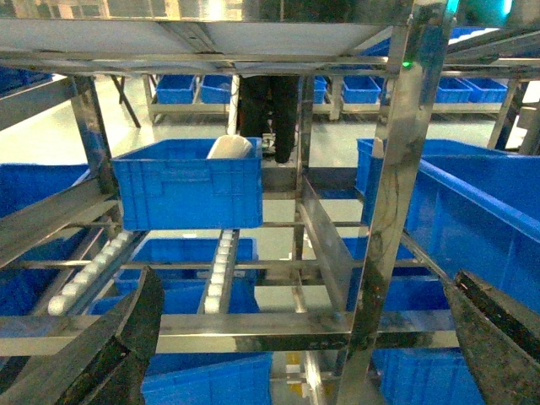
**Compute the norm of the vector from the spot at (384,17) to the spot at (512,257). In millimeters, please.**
approx. 334 millimeters

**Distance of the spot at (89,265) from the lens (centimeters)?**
approx. 62.9 centimeters

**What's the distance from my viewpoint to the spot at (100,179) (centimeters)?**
approx. 109.4 centimeters

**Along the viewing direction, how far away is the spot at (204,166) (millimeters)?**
approx. 723 millimeters

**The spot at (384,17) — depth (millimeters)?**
approx. 275 millimeters

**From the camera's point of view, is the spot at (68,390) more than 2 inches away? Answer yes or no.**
yes

